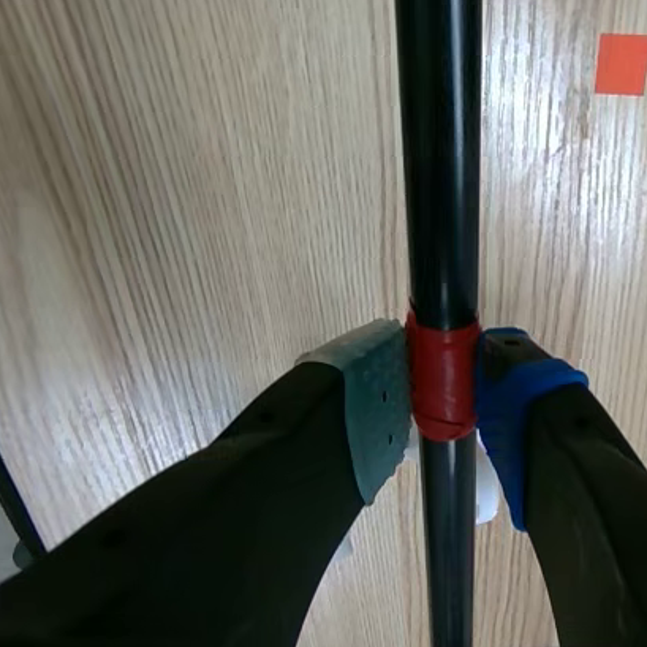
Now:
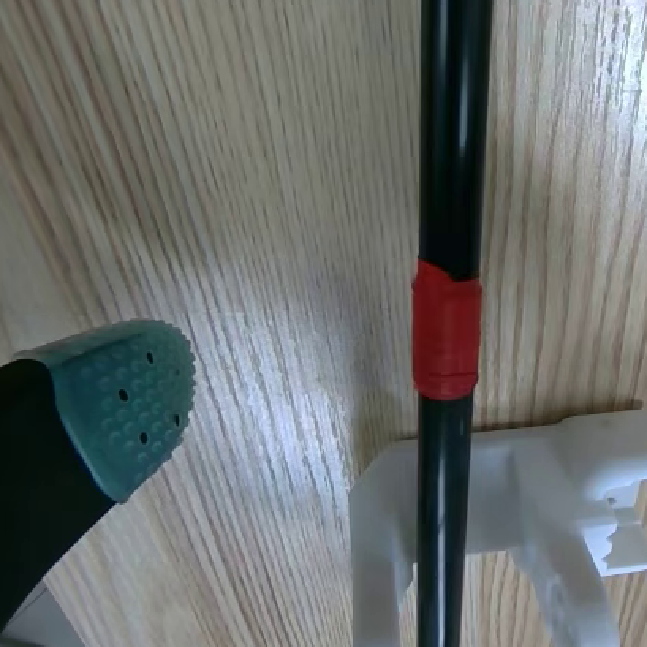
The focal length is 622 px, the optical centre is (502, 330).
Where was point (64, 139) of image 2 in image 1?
[83, 156]
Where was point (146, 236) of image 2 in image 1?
[139, 224]
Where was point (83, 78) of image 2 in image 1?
[100, 114]
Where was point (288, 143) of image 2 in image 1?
[242, 155]
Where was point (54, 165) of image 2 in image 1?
[75, 174]
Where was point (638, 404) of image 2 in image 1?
hidden
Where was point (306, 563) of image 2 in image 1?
hidden
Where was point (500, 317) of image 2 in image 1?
[396, 276]
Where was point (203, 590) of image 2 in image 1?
hidden
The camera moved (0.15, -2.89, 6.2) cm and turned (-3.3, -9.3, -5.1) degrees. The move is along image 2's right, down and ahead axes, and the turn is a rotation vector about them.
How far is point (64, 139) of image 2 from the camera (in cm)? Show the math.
Match in image 1: (83, 156)
Lens distortion: too large to triangulate
Depth by eye ≈ 11.0 cm
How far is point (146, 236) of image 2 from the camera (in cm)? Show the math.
Match in image 1: (139, 224)
Lens distortion: small
Corrected for the turn = (139, 224) rotated by (3.3, 9.3, 5.1) degrees = (271, 170)
Parallax in x = 271 - 146 = 125 px
Pixels from centre = 271 - 502 = -231 px
Depth = (focal length · move right - pixels from centre · move ahead) / parallax = (622 · 0.15 - (-231) · 6.2) / 125 = (93.3 - (-1432.2)) / 125 = 1525.5 / 125 = 12.2 cm
